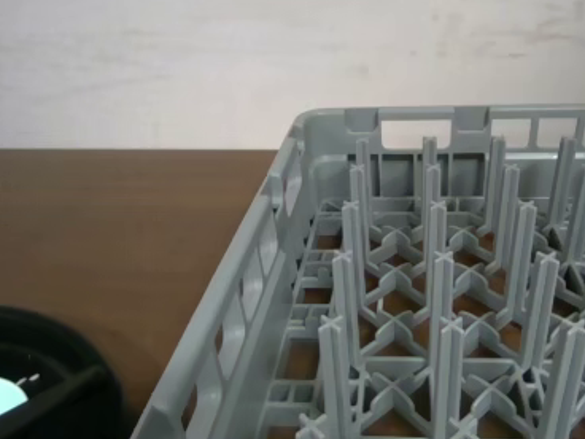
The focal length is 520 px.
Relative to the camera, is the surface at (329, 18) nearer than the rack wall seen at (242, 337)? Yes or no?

no

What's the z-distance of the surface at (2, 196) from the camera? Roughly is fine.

62 centimeters

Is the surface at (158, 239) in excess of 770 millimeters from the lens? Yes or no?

no

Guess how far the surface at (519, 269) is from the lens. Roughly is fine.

33 centimeters

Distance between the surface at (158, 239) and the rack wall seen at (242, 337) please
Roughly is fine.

25 centimeters

